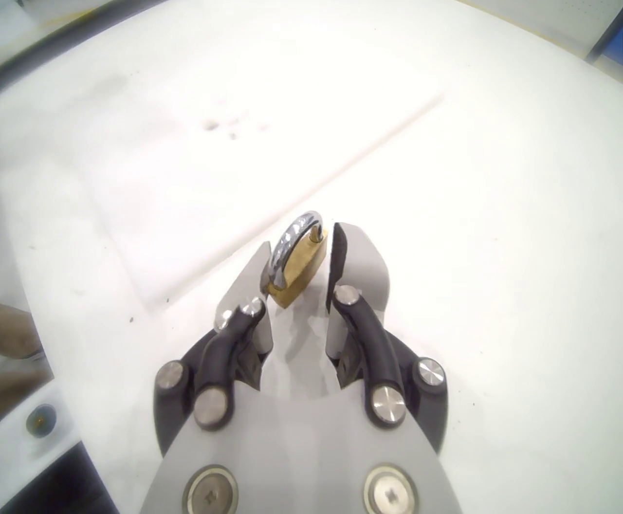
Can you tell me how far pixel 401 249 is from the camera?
15.4 centimetres

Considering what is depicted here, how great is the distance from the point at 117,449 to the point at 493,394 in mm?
203

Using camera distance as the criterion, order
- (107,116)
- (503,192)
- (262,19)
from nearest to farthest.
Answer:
(503,192) → (107,116) → (262,19)

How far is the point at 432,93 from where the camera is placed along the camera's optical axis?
21.6cm

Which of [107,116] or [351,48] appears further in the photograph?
[351,48]

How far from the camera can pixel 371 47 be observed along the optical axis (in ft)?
0.82

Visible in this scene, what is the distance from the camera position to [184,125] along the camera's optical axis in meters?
0.20

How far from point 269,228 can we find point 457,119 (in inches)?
7.47

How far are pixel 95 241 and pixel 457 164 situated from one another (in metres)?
0.28

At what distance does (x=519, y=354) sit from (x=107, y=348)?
0.793 ft

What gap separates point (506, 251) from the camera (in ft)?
0.50

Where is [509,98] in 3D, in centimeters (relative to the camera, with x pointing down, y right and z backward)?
(-14.1, 19.0, -21.1)

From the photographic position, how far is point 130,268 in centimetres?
15.1

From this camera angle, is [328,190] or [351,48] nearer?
[328,190]

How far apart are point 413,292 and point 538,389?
85mm

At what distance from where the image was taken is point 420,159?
7.26 inches

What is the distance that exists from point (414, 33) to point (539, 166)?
0.21 m

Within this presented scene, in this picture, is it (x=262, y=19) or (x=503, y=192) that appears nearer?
(x=503, y=192)

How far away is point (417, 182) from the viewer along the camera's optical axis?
176mm

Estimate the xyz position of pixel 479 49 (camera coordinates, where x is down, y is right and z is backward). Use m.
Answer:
(-0.220, 0.188, -0.244)

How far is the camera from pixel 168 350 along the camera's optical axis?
132 millimetres

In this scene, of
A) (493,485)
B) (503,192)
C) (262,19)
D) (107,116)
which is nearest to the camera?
(493,485)

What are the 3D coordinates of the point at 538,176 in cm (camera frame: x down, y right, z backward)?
(-5.5, 17.8, -17.5)
